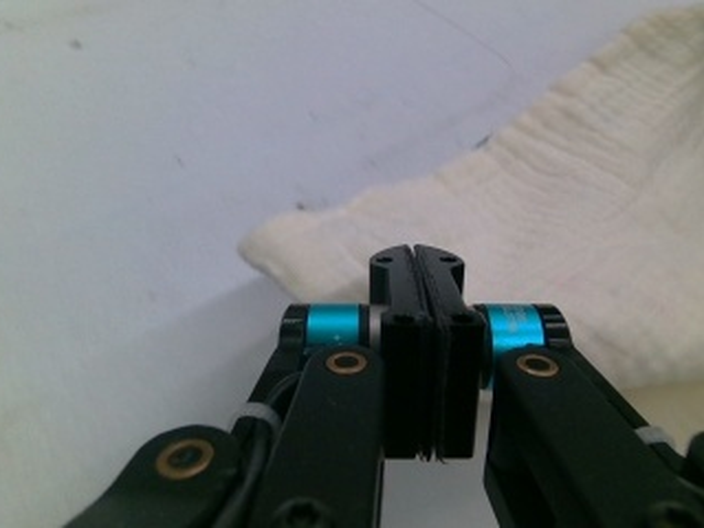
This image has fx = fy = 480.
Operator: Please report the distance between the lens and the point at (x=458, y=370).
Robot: about 8.0 centimetres
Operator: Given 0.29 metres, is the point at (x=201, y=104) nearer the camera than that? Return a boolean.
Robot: true
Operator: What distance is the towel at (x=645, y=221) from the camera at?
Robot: about 20.4 centimetres
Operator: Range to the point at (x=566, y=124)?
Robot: about 21.8 centimetres
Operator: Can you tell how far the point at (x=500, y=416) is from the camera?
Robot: about 7.3 centimetres
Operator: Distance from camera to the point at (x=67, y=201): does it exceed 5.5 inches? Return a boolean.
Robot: true
